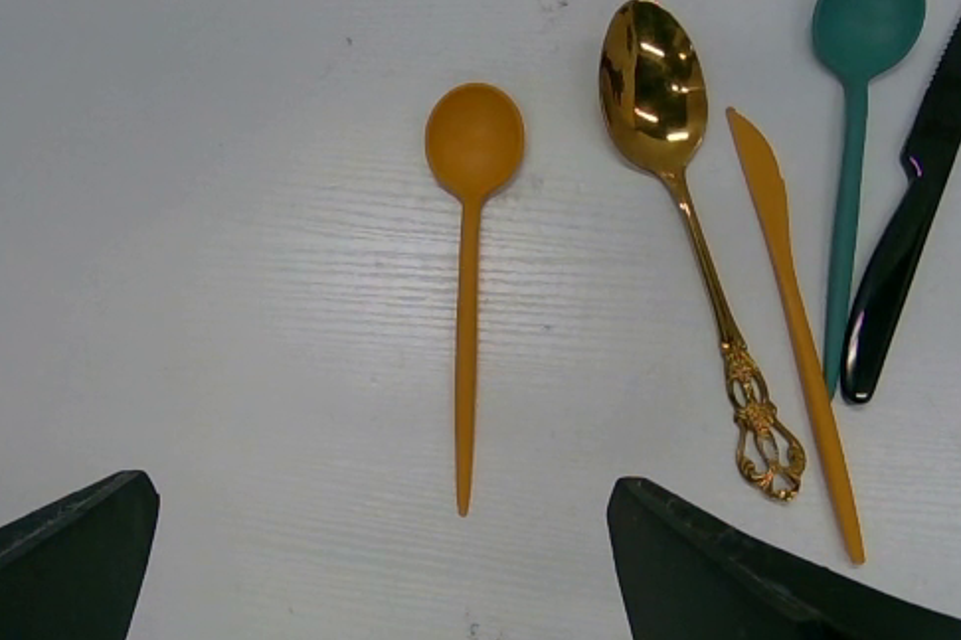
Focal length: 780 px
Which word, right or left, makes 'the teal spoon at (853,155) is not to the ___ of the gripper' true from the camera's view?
left
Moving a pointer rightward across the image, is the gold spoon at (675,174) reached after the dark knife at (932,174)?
no
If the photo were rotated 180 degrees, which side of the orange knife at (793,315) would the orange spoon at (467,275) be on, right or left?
right
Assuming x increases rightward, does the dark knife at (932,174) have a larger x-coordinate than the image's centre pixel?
yes
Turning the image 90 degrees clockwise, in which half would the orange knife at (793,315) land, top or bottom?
bottom
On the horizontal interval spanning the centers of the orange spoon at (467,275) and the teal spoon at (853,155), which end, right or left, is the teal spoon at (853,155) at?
right
